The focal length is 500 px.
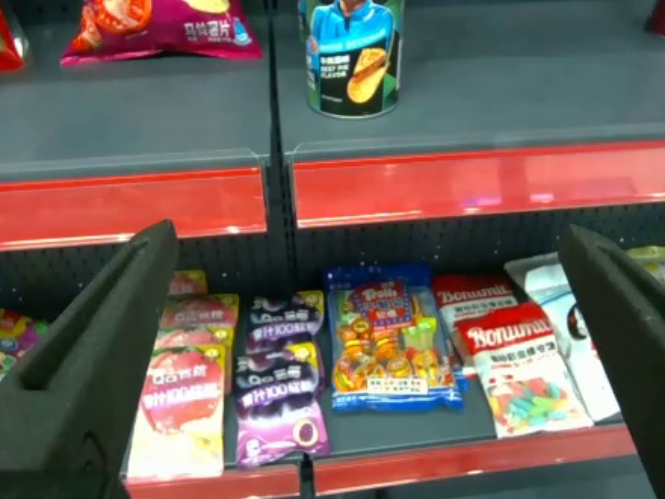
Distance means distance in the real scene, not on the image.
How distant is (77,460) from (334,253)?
2.225ft

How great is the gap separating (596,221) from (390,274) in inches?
13.58

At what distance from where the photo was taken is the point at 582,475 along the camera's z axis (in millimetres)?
940

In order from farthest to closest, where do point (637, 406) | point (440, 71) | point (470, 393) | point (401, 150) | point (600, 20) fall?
point (470, 393)
point (600, 20)
point (440, 71)
point (401, 150)
point (637, 406)

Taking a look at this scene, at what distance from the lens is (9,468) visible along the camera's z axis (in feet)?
0.202

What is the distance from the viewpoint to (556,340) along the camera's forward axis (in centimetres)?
65.4

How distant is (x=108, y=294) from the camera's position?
96mm

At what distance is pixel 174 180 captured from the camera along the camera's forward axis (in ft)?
0.945

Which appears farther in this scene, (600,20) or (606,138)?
(600,20)

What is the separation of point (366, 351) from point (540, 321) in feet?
0.793

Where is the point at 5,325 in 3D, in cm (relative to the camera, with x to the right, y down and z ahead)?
(-48.0, 11.3, 71.8)

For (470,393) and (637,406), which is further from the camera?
(470,393)

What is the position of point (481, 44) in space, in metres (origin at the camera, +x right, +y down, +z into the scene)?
(0.133, -0.181, 0.436)

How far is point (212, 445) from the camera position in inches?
22.75

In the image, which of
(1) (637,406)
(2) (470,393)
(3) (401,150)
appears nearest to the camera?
(1) (637,406)

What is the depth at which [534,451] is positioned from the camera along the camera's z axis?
606 millimetres

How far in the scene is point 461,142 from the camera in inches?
11.54

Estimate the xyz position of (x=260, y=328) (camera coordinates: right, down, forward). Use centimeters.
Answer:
(-10.1, 11.4, 69.8)

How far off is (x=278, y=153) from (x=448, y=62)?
18.2cm

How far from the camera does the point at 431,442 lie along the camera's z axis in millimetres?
587

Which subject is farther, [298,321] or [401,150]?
[298,321]

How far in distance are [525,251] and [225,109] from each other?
0.609m

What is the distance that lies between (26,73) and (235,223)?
0.267m
